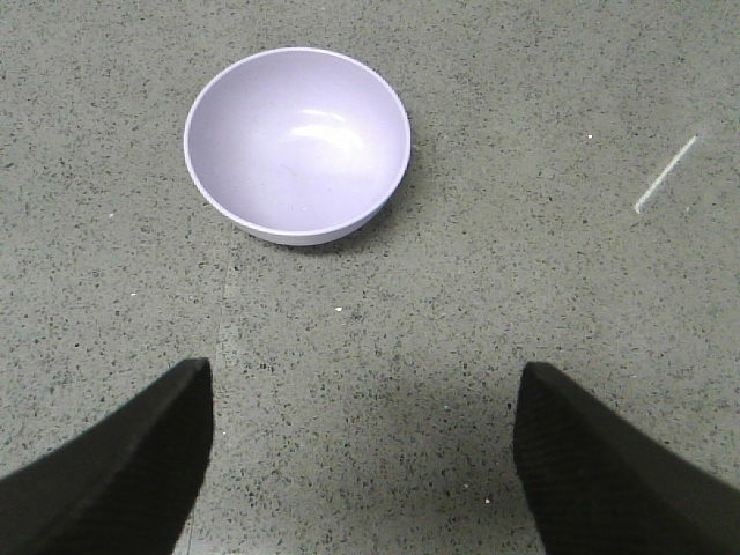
gap fingertips the bowl located at (298, 132)	0.30m
